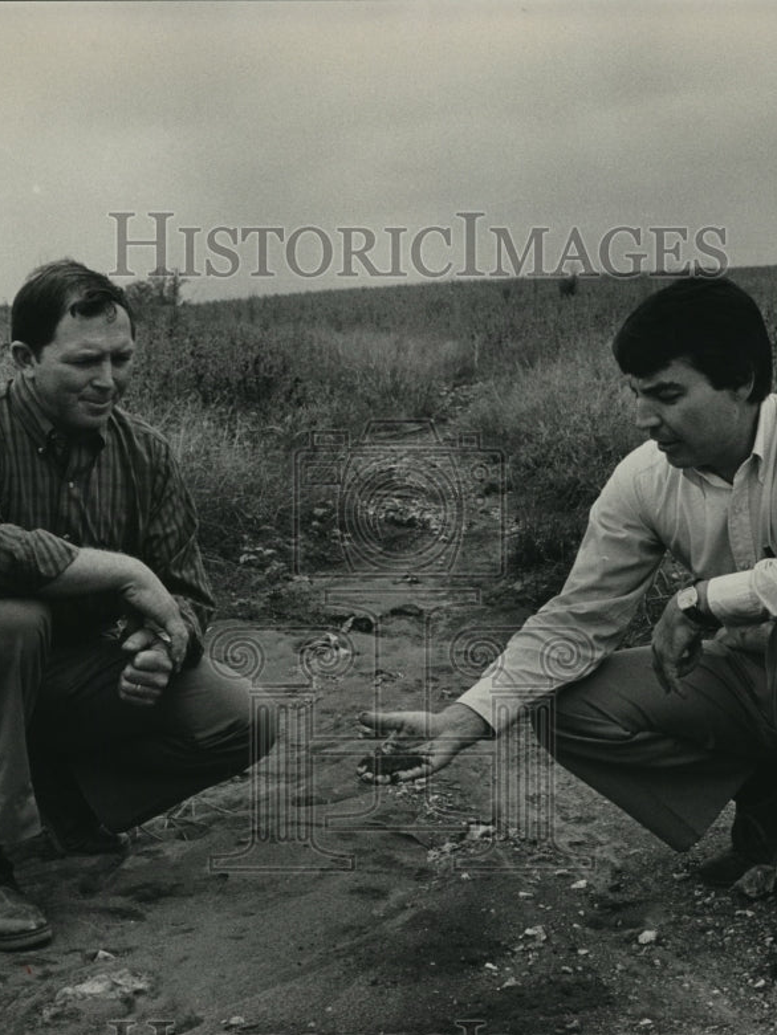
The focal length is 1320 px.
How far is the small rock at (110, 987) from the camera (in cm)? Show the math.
Opposite edges: (60, 989), (151, 987)
Real size ≈ 19.7 cm
Size in pixels = √((151 − 60)² + (989 − 987)²) = 91 px
Distance = focal length × real size / size in pixels = 1320 × 19.7 / 91 = 285.8 cm
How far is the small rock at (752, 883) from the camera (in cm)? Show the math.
Opposite edges: (734, 884), (775, 884)
Real size ≈ 10.0 cm
Size in pixels = 775 − 734 = 41 px
Distance = focal length × real size / size in pixels = 1320 × 10.0 / 41 = 322.0 cm
